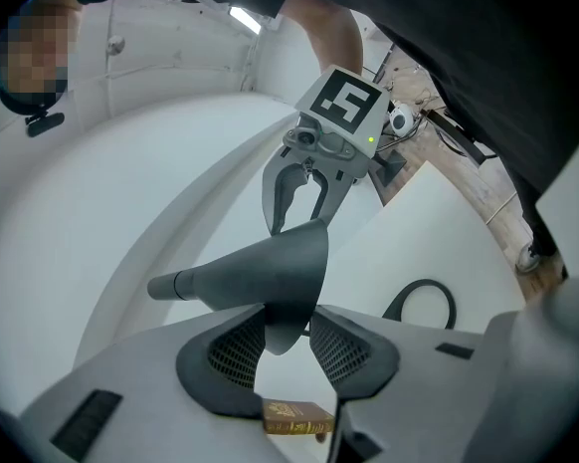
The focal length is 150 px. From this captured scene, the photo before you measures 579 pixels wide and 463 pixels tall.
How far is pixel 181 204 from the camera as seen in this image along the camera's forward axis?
56.3cm

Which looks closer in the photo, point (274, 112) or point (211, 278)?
point (211, 278)

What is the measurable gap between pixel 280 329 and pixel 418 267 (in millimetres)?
358

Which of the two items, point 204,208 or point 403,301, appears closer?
point 403,301

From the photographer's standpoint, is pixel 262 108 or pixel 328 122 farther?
pixel 262 108

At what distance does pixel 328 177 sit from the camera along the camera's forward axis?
15.8 cm

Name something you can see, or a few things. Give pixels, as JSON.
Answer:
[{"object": "black coiled cable", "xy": [418, 282]}]

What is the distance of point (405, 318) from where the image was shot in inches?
10.03

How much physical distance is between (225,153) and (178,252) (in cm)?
61.7

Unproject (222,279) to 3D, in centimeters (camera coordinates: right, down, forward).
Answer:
(-6.4, 4.6, 13.2)

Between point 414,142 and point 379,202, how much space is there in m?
0.798

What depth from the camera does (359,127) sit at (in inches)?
4.52

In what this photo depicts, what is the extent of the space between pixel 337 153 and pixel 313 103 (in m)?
0.056

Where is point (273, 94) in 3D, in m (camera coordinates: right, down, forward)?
(-0.431, -3.689, 3.183)

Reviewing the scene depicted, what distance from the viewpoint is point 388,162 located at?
1584mm

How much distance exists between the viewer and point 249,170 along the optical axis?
41.25 inches

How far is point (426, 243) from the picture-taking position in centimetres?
28.0

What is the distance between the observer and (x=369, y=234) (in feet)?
1.629
